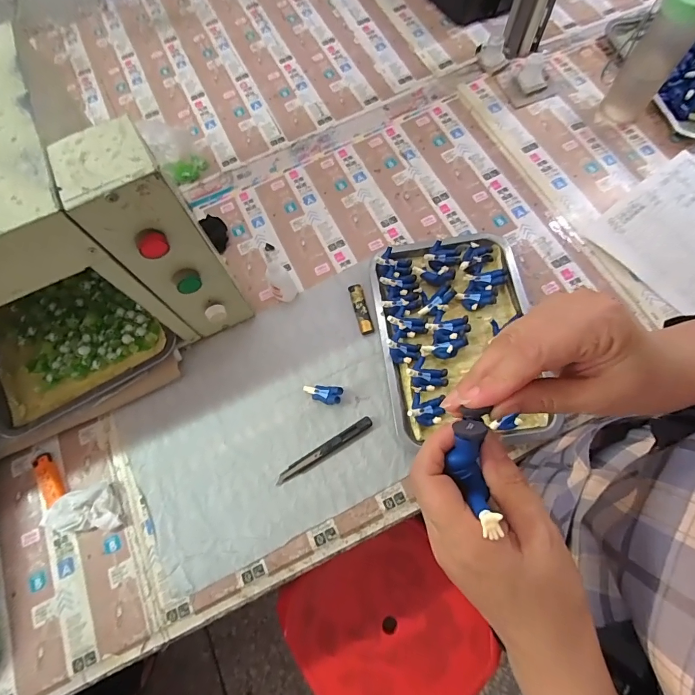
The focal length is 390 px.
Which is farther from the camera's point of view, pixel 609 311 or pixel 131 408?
pixel 131 408

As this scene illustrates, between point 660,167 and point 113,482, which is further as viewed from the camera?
point 660,167

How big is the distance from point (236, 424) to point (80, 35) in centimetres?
92.6

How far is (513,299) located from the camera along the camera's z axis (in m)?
0.554

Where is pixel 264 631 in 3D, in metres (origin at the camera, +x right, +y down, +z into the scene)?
(-0.223, 0.761, 1.048)

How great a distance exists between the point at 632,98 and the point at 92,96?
1009 millimetres

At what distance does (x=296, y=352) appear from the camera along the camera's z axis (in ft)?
1.877

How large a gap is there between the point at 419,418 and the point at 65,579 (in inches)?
18.96

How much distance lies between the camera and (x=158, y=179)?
33.9 centimetres

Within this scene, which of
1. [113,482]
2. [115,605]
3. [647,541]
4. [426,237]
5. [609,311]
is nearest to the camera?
[609,311]

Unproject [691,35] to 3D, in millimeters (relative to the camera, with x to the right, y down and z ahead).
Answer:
(491, -446, 558)

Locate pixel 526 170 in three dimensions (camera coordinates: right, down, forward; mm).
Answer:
(294, -292, 643)

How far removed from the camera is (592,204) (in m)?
0.604

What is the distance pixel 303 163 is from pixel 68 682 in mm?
784

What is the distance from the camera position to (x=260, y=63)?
30.69 inches

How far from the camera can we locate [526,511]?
18.9 cm

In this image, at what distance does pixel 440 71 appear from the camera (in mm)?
729

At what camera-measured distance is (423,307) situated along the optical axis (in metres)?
0.564

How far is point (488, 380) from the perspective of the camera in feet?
0.640

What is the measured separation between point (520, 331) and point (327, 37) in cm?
84.8

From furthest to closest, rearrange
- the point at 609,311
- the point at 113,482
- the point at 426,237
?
the point at 426,237, the point at 113,482, the point at 609,311

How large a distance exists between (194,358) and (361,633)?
1.680 ft

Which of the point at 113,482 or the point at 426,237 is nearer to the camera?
the point at 113,482
